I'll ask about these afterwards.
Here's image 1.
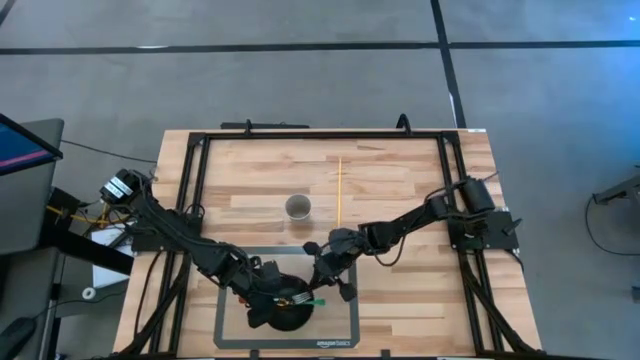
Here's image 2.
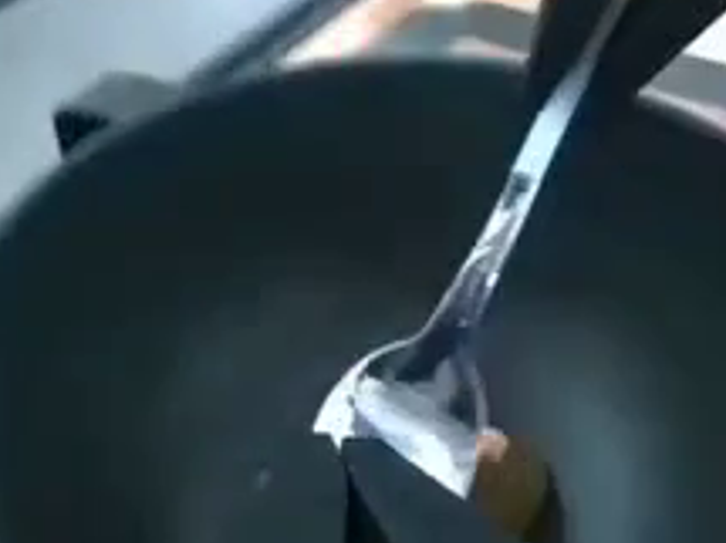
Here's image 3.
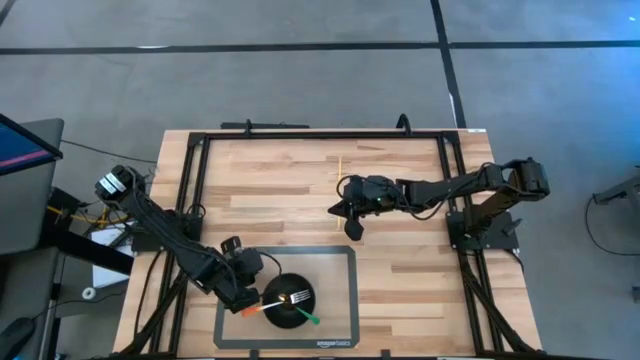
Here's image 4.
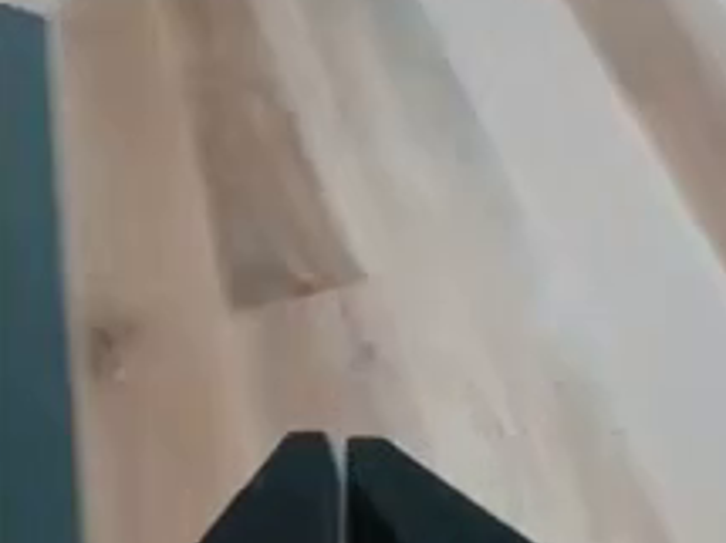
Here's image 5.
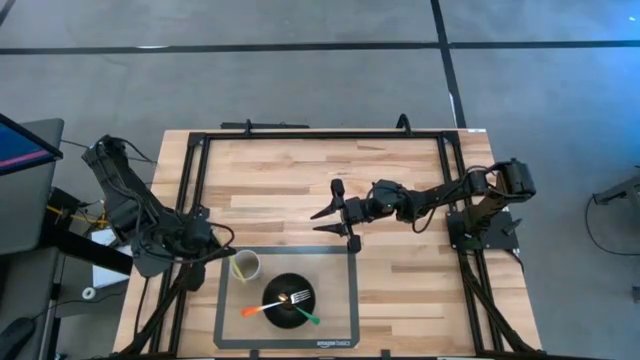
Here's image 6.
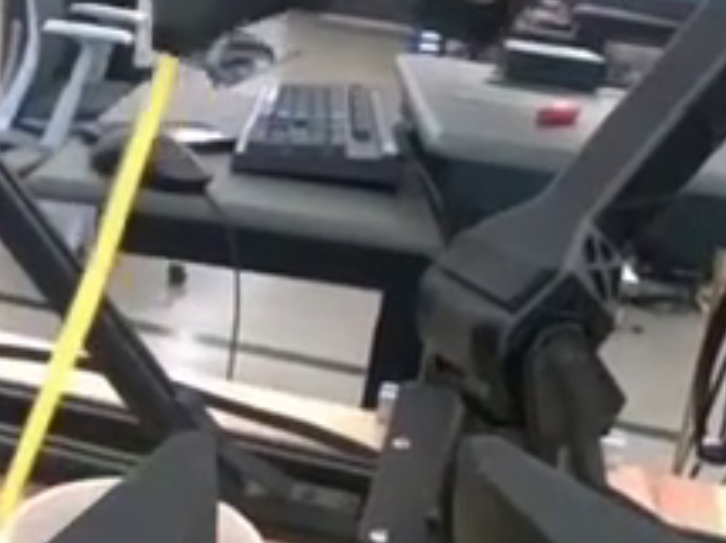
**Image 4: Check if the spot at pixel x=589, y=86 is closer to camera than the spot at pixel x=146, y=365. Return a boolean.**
false

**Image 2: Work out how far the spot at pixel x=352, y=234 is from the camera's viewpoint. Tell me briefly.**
Around 236 mm.

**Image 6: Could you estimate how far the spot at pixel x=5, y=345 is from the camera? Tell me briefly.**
Depth: 683 mm.

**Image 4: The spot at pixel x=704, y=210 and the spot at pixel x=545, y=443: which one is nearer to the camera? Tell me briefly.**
The nearer one is the spot at pixel x=545, y=443.

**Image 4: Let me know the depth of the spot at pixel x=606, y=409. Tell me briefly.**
Depth: 274 mm.

